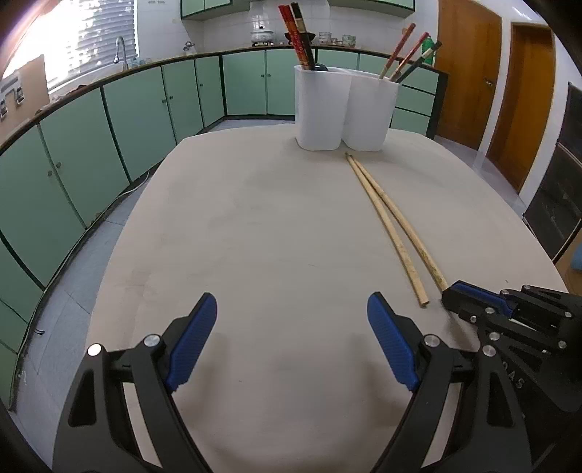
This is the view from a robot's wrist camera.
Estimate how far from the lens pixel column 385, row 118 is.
10.8 inches.
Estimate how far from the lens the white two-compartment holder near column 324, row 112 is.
10.3 inches.
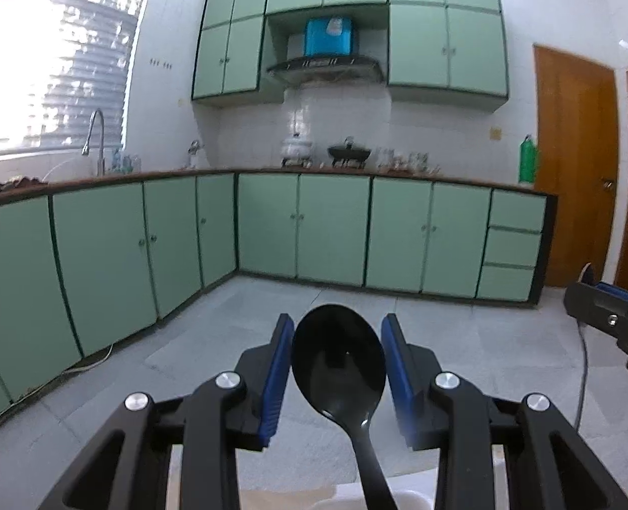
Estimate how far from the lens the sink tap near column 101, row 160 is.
53.8 inches.
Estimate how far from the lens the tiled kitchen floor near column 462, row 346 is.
52.4 inches.
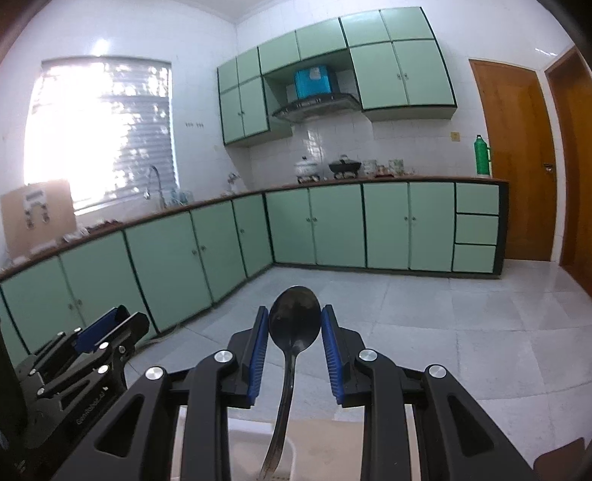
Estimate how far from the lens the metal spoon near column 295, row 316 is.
4.6 inches.
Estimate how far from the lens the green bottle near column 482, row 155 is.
50.9 inches.
